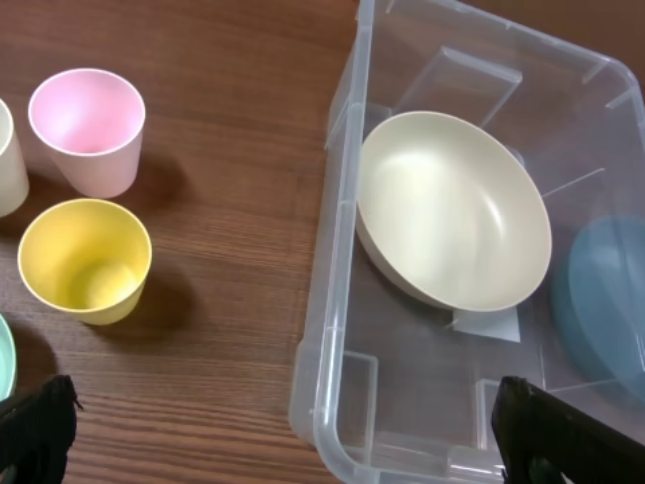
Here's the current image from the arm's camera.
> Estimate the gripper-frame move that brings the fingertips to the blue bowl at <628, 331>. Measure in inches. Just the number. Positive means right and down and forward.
[+10.5, +5.5, +8.0]
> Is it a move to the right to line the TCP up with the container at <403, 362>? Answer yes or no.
Yes
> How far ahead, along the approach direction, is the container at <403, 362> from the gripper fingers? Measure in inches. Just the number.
8.9
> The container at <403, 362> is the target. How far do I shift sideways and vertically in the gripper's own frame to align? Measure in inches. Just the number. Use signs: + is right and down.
[+4.0, +7.4]
